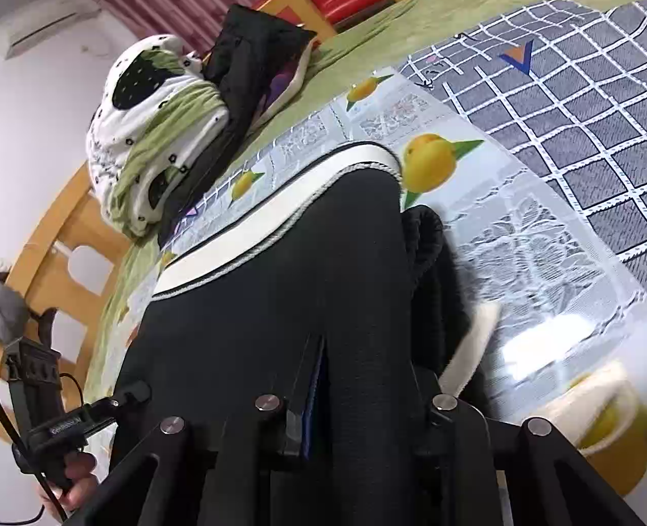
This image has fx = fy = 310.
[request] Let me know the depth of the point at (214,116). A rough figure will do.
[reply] about 25 in
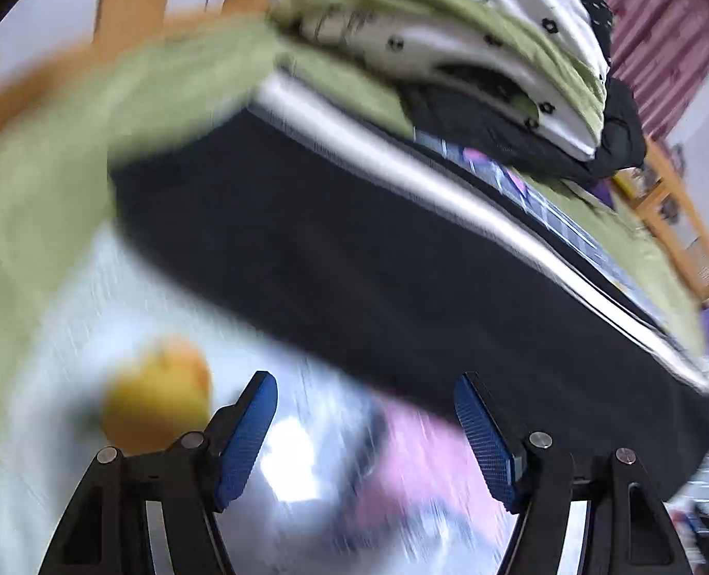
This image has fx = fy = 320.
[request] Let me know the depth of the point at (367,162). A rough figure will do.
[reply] about 10 in
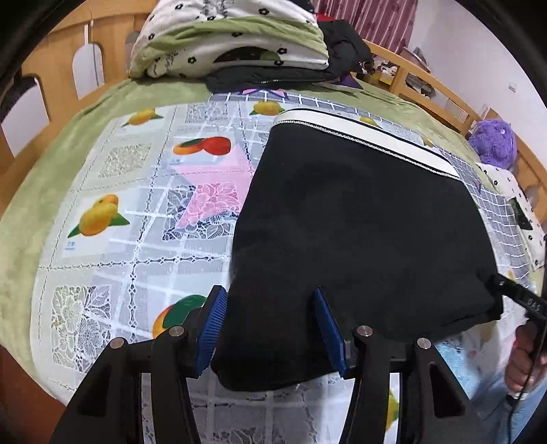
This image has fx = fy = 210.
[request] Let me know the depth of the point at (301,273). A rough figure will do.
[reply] about 5 in
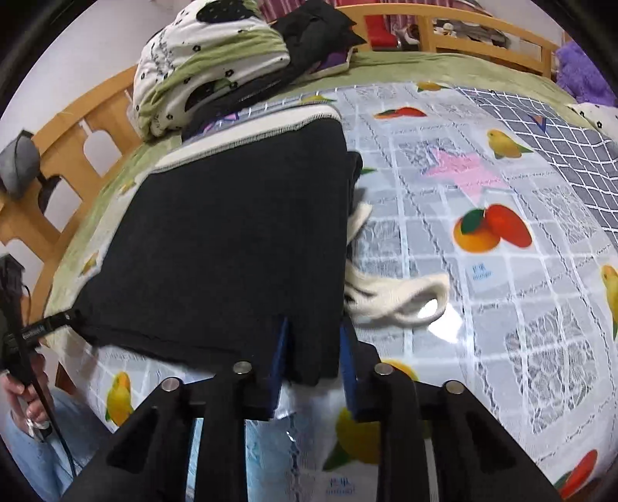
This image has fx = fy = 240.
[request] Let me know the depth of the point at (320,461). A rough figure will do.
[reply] about 4 in
